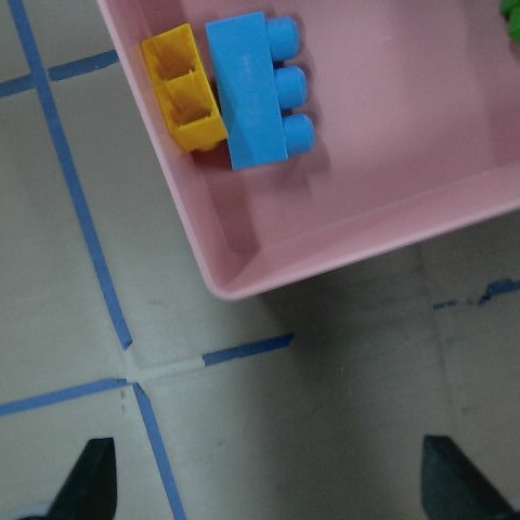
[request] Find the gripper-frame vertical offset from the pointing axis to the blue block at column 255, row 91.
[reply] 0.148 metres up.
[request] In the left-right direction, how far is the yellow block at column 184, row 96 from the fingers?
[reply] 0.043 metres left.
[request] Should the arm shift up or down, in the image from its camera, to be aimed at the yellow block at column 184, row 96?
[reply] Up.
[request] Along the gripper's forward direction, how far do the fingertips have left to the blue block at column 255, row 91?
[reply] Approx. 0.182 metres.
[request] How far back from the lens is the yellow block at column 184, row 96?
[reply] Approx. 0.306 metres.
